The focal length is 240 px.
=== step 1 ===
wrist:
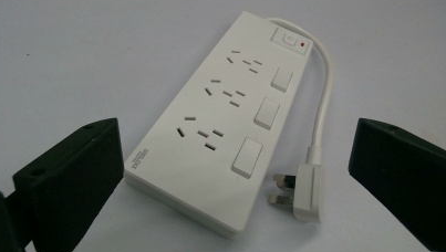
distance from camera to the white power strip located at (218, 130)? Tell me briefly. Looks like 17.7cm.
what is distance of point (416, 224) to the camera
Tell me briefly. I'd say 7.2cm.
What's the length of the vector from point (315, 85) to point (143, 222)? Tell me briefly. About 21.1cm.
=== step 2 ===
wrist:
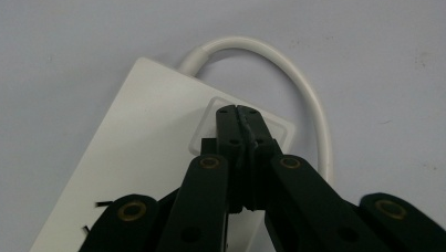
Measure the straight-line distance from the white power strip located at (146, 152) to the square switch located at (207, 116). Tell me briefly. Around 3.2cm, point to point.
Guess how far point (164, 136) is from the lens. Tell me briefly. Looks like 11.0cm.
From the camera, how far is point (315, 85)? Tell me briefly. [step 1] Roughly 25.8cm from the viewpoint.
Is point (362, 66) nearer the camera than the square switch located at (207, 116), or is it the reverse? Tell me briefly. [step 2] That would be the square switch located at (207, 116).
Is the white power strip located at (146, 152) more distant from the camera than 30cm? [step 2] no
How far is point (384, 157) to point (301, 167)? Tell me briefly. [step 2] Roughly 9.2cm in a straight line.
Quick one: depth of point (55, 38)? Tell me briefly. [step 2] About 14.4cm.
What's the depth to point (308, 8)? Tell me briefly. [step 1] 33.9cm.
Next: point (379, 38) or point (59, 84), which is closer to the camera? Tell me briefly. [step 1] Pretty sure it's point (59, 84).
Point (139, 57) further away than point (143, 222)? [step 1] yes
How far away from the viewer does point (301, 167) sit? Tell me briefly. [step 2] It's 7.3cm away.
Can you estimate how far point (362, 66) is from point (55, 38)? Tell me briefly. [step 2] Around 18.6cm.
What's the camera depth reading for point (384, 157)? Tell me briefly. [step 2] Depth: 13.5cm.
